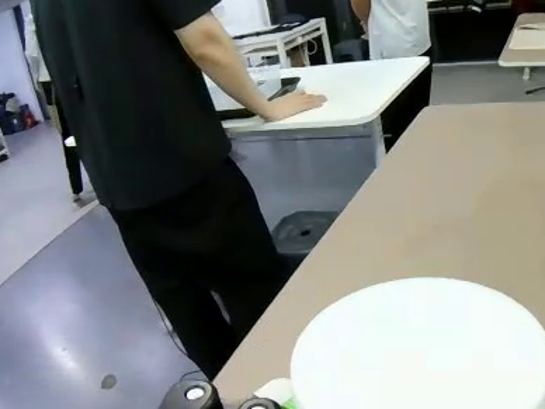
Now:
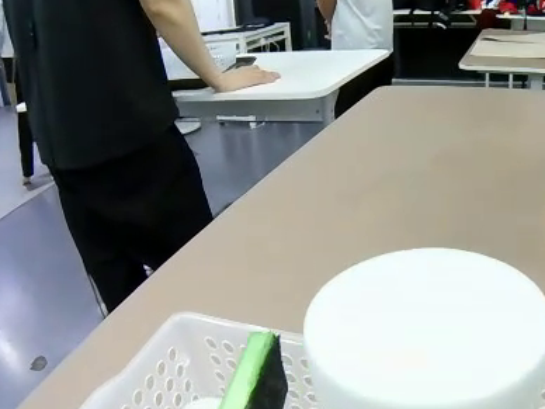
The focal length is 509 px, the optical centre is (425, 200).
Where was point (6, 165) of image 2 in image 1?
[54, 181]
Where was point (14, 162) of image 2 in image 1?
[62, 179]
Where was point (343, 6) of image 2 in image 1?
[378, 7]
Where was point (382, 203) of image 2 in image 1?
[442, 254]
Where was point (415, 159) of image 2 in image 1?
[467, 200]
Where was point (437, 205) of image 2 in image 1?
[492, 254]
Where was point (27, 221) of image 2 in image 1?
[81, 237]
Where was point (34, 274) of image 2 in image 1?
[95, 291]
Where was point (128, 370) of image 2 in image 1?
out of view
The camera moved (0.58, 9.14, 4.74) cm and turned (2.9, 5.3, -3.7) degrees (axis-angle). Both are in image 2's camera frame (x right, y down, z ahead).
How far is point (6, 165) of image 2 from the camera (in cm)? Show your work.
Same point in image 1: (54, 181)
Lens distortion: too large to triangulate
Depth ≈ 330.9 cm
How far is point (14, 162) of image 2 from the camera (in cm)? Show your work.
Same point in image 1: (62, 179)
Lens distortion: too large to triangulate
Depth ≈ 334.3 cm
